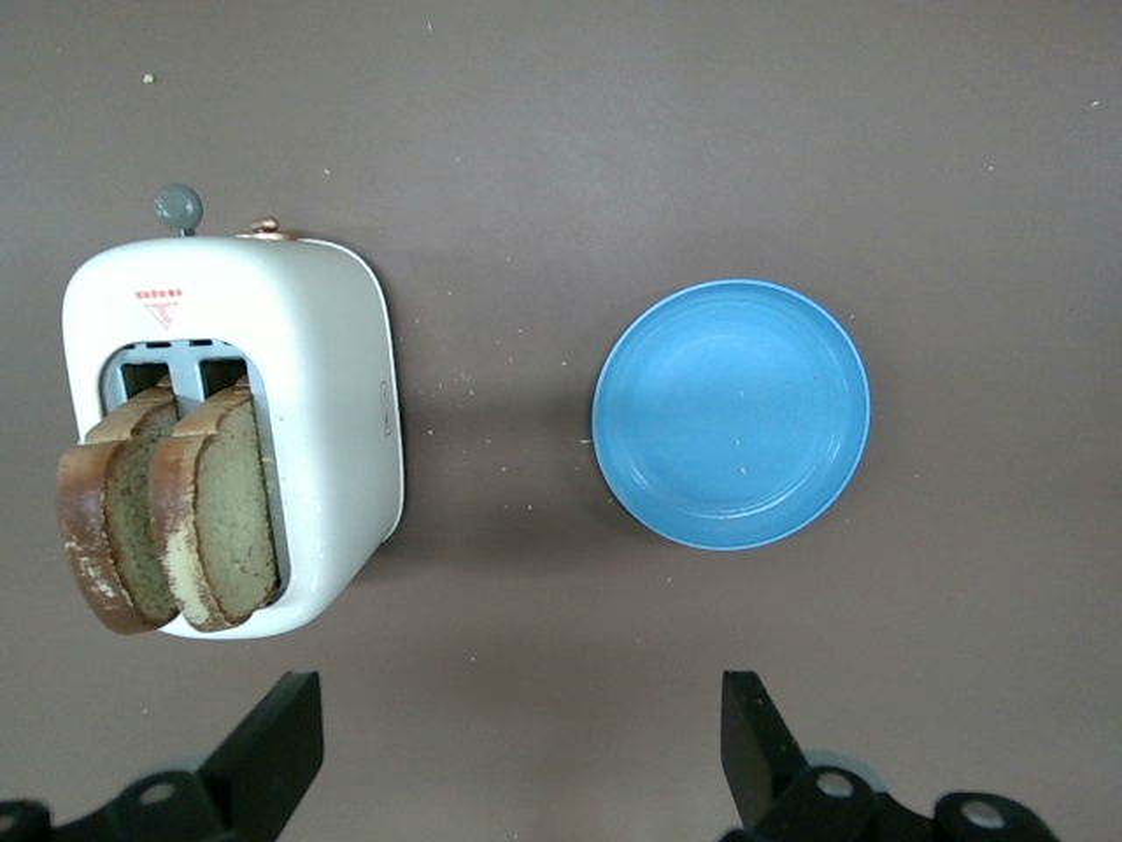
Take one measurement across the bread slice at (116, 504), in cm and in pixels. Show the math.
Actual size ≈ 10.3 cm
Edge pixels: (116, 409), (116, 630)
Apparent size = 630 − 409 = 221 px
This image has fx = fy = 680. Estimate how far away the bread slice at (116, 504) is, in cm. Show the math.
Distance from the camera = focal length × actual size / apparent size = 680 × 10.3 / 221 = 31.7 cm
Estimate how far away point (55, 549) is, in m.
0.543
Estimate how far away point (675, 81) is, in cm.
45.5
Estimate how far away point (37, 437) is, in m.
0.523
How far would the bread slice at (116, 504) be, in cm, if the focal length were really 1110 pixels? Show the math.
Distance from the camera = focal length × actual size / apparent size = 1110 × 10.3 / 221 = 51.7 cm
